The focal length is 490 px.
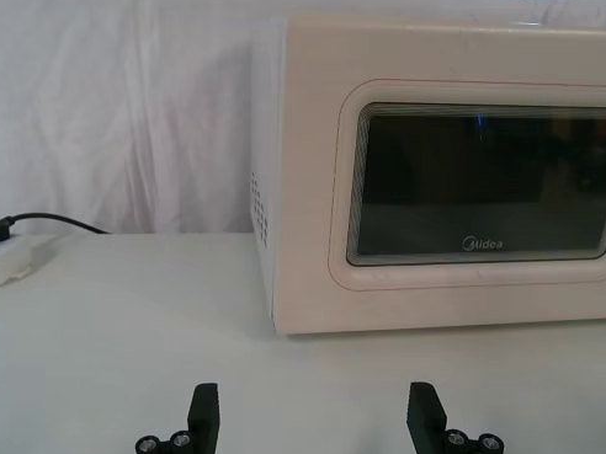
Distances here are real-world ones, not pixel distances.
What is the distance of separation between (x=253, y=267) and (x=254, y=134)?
17.5 centimetres

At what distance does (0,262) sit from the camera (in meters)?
0.465

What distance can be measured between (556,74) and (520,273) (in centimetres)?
15.7

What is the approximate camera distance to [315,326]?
387 mm

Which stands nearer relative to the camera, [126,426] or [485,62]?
[126,426]

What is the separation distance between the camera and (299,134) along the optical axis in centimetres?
32.5

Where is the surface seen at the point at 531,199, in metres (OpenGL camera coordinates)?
(0.178, 0.021, -0.386)

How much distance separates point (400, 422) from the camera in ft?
1.039

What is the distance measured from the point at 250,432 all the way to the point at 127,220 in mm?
440

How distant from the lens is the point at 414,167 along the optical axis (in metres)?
0.356

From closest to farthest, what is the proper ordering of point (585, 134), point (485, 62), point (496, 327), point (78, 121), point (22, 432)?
point (22, 432) < point (485, 62) < point (585, 134) < point (496, 327) < point (78, 121)

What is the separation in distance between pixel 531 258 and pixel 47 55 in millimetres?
578

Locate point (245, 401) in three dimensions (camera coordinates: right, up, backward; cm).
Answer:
(-3.9, -11.9, -33.0)

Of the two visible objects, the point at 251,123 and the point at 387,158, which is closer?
the point at 387,158

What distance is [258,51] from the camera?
53.2 centimetres

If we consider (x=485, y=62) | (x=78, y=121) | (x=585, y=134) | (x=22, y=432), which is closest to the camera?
(x=22, y=432)

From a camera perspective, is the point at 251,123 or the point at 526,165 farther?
the point at 251,123

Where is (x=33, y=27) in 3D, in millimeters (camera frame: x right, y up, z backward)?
(-322, 239, -570)

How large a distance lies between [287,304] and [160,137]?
1.180ft

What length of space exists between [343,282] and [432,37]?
182mm

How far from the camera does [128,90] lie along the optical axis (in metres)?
0.609

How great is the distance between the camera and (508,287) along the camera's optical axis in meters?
0.405

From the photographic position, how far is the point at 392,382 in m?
0.356
